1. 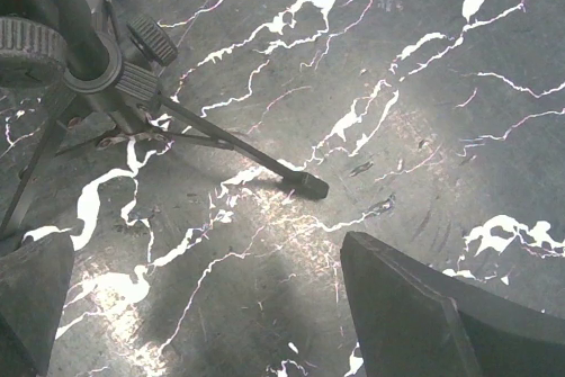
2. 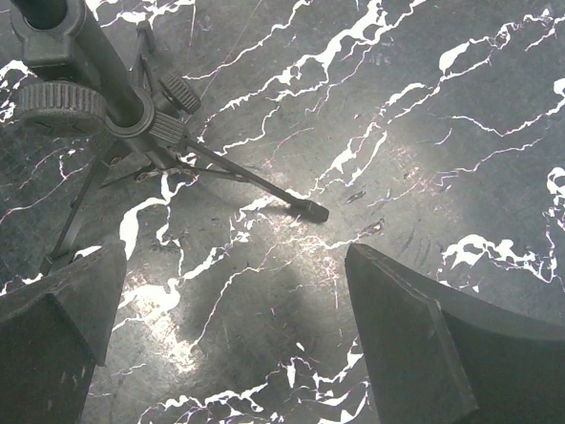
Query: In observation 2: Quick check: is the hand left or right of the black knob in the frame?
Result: right
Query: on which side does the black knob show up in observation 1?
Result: left
